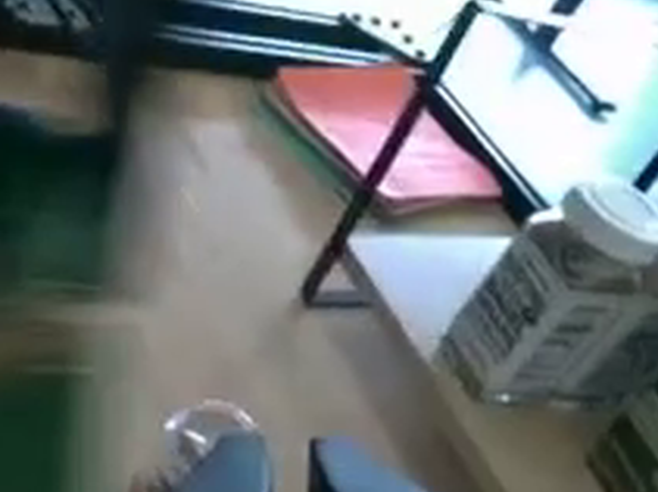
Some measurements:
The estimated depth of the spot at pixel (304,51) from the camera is 0.751 metres.
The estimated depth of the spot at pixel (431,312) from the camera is 0.509 metres.
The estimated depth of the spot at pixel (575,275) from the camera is 0.430 metres.
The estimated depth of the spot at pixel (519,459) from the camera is 0.457 metres.
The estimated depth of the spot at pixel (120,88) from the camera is 0.190 metres.
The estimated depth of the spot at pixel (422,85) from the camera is 0.479 metres.
